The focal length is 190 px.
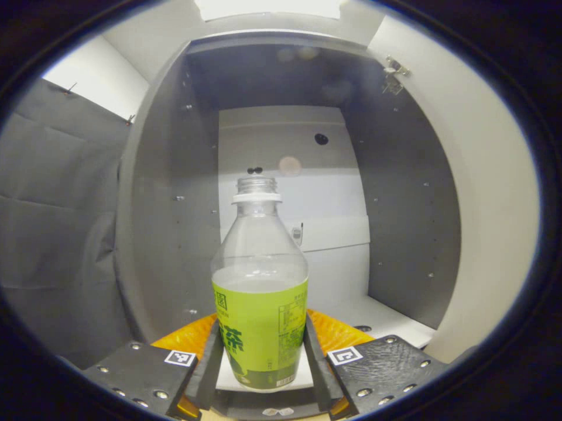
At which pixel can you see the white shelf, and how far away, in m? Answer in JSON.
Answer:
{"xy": [386, 318], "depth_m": 0.282}

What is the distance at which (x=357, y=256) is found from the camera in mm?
428

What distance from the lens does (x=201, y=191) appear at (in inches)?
11.63

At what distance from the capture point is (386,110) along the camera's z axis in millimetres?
287

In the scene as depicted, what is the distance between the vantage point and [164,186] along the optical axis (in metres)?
0.172

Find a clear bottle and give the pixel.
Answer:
(259, 293)

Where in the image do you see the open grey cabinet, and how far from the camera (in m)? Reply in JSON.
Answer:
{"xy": [163, 193], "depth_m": 0.169}

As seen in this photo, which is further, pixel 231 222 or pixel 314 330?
pixel 231 222

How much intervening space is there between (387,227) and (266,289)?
0.370 meters

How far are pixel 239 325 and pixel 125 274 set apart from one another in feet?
0.357

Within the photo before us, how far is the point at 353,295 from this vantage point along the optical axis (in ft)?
1.352

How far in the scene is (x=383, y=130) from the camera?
32.5cm

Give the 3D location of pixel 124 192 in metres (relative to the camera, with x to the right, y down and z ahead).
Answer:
(-0.129, -0.019, 0.115)

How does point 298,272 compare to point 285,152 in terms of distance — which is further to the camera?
point 285,152

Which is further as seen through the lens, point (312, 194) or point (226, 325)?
point (312, 194)

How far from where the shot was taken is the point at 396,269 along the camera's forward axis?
322mm

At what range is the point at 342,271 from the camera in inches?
16.49

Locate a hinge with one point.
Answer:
(394,73)

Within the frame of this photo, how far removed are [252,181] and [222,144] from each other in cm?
40.3

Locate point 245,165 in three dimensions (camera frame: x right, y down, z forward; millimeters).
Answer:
(-85, -125, 441)

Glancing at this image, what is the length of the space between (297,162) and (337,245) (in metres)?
0.251
